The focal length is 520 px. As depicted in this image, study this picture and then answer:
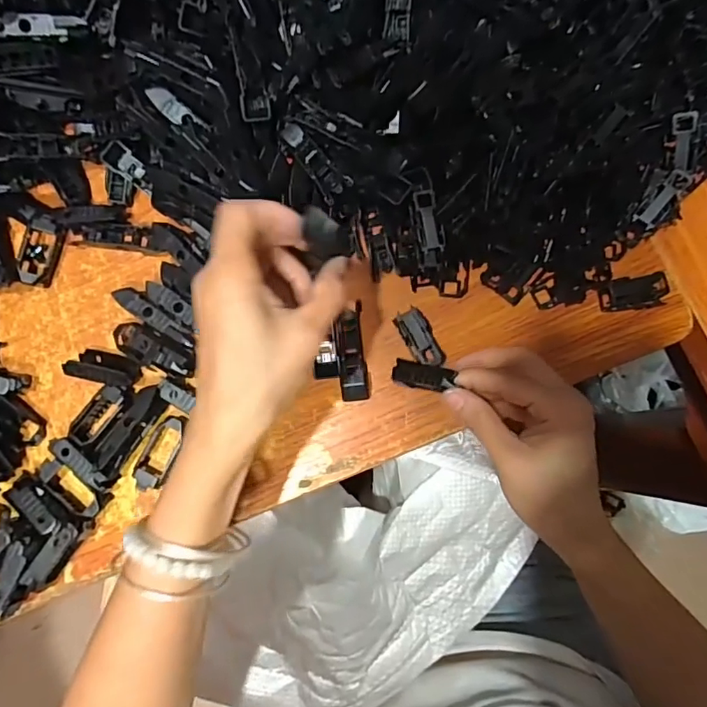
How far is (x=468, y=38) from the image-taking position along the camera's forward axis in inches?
12.93

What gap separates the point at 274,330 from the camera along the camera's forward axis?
0.813 ft

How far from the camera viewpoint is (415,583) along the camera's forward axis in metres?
0.376

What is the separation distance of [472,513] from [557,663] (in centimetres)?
11.5

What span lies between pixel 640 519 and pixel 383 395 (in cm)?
72.6

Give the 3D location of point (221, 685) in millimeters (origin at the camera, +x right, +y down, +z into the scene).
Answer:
(-92, 231, 361)

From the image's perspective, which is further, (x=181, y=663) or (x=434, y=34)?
(x=434, y=34)

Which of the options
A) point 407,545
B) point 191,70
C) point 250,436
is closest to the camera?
point 250,436

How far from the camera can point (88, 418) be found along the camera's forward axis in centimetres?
35.2

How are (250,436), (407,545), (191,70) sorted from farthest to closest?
(407,545) → (191,70) → (250,436)

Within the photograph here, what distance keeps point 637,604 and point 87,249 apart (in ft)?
1.416

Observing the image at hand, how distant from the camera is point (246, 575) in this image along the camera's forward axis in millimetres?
463

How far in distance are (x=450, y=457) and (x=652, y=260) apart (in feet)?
0.653

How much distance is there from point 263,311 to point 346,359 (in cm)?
11.4

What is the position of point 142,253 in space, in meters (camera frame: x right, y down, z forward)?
(-0.154, -0.073, 0.378)

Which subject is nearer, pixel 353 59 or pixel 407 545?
pixel 353 59

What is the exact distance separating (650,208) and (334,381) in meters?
0.237

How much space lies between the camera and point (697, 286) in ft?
1.202

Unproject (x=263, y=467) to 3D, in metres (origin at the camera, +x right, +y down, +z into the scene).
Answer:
(-0.061, 0.078, 0.353)

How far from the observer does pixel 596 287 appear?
351mm

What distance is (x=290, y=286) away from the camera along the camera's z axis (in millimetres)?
296

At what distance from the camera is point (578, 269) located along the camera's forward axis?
35.4 centimetres
